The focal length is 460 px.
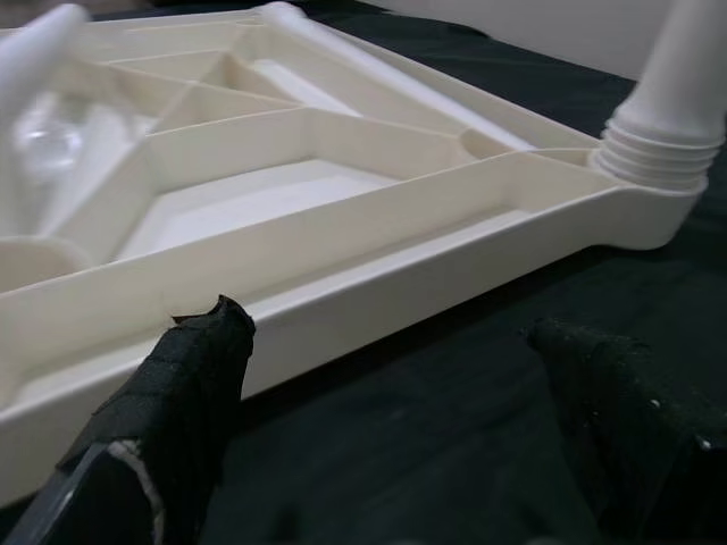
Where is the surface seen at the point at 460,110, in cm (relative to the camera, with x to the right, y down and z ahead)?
(6.0, -10.8, 30.8)

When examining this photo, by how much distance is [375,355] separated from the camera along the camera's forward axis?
0.18 meters

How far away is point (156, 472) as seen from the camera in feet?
0.20

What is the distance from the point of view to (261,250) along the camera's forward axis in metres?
0.19

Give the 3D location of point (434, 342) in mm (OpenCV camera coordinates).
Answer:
(26, 28, 187)

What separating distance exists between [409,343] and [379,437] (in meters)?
0.04

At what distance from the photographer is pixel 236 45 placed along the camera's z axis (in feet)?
1.42

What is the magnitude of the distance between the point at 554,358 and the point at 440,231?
5.85 inches

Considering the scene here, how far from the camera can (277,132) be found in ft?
0.94

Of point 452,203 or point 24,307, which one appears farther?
point 452,203

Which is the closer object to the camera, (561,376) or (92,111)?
(561,376)

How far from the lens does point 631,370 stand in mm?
73

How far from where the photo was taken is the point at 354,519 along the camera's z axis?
0.13 m

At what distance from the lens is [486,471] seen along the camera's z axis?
145 millimetres

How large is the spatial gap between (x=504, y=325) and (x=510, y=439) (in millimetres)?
54

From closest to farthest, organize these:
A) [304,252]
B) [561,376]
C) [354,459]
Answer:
[561,376] → [354,459] → [304,252]

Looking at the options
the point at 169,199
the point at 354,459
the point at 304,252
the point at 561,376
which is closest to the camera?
the point at 561,376

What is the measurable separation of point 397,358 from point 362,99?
0.792 ft

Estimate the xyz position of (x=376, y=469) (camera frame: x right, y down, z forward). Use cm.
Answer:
(0.2, 6.0, 14.3)

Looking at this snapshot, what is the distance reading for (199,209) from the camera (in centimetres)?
25.5

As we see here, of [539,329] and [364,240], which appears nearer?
[539,329]

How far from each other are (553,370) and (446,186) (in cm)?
14.8

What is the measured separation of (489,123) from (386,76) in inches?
3.58
